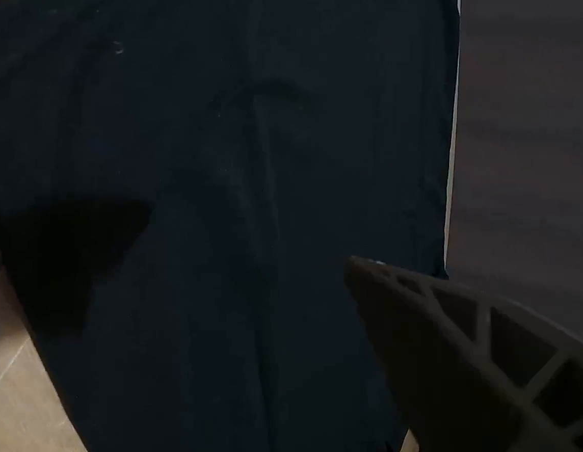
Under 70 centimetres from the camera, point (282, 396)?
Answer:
yes
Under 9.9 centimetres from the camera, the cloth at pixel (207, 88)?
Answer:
no
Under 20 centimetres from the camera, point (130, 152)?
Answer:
yes
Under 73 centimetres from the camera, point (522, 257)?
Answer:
no
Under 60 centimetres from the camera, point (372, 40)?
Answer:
yes
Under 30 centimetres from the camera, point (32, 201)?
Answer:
yes
